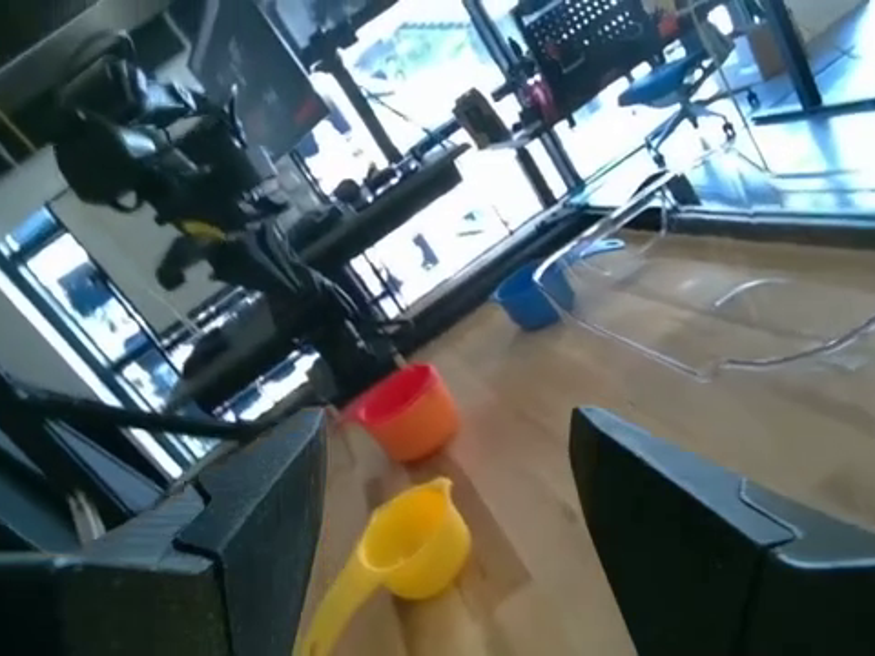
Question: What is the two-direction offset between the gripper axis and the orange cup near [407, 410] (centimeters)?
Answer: Left by 0.5 centimeters, then down by 18.6 centimeters.

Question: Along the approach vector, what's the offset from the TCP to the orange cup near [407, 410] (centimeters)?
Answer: Approximately 35.5 centimeters.

